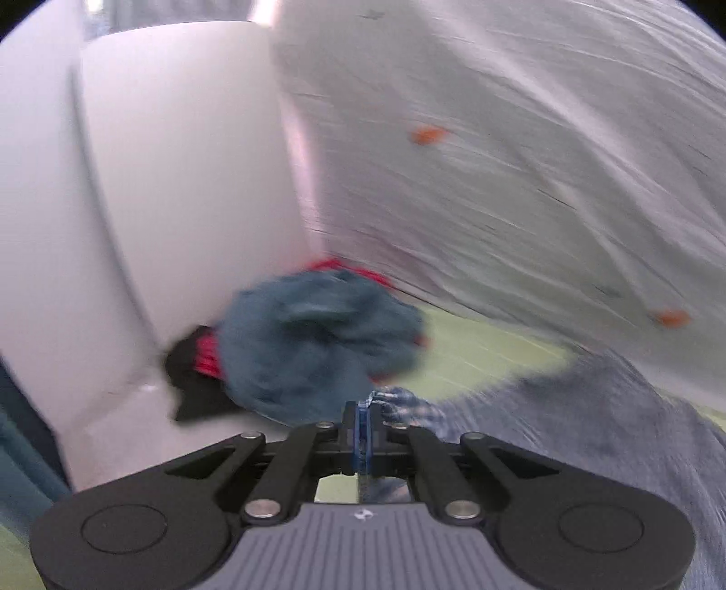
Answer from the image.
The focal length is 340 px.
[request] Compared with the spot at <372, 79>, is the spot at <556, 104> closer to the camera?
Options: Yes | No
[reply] Yes
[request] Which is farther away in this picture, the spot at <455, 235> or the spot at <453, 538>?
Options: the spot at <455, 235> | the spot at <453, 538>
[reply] the spot at <455, 235>
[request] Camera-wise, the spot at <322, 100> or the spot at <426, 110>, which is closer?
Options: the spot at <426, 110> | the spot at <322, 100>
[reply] the spot at <426, 110>
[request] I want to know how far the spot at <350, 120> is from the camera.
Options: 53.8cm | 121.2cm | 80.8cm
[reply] 53.8cm
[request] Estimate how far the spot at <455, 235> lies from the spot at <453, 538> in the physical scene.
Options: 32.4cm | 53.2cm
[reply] 53.2cm
